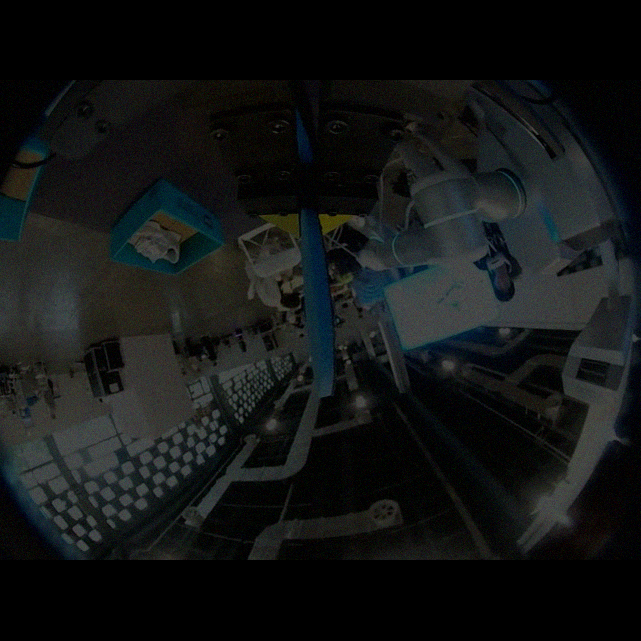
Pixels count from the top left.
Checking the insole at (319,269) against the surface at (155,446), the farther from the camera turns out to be the surface at (155,446).
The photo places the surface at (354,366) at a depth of 7.31 m.
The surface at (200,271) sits 2.84 m from the camera.
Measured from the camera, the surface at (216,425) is 6.30 m away.
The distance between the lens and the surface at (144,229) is 0.54 m.
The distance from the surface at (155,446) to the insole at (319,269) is 6.69 m.
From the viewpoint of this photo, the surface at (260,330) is 7.44 m away.
